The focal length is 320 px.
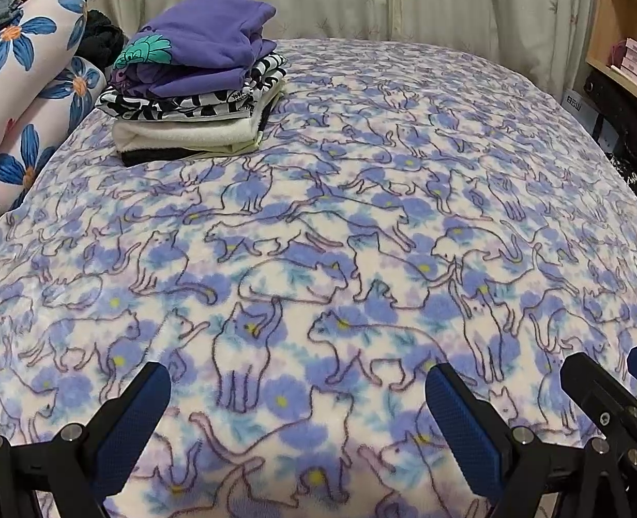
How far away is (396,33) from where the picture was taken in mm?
1078

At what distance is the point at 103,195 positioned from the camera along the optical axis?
0.433 m

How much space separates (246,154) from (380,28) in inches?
41.73

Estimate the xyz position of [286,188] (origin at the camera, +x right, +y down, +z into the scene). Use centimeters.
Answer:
(-4.4, -9.9, 43.5)

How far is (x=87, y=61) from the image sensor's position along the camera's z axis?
25.29 inches

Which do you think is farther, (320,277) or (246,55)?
(246,55)

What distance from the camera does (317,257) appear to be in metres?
0.357

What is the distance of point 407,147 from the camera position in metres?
0.513

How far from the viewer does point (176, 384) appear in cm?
25.3

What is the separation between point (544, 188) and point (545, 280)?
9.43 inches

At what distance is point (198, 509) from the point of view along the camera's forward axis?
17.5cm

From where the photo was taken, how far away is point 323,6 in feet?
3.327

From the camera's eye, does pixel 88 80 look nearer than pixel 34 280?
No

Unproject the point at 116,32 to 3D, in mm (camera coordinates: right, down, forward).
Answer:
(-695, -833, 751)

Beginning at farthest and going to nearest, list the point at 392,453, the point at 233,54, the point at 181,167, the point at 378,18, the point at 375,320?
1. the point at 378,18
2. the point at 181,167
3. the point at 233,54
4. the point at 375,320
5. the point at 392,453

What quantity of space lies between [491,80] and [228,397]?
1111 mm

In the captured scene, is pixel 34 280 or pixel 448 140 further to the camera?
pixel 448 140

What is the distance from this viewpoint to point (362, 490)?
0.639ft

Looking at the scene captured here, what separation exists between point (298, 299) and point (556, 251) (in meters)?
0.390

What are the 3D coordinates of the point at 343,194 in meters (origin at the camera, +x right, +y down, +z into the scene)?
(0.034, -0.088, 0.430)

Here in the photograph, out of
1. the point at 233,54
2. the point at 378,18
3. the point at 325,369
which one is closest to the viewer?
the point at 325,369

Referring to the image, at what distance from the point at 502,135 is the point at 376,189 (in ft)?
1.285

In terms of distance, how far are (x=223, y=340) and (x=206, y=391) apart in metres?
0.053
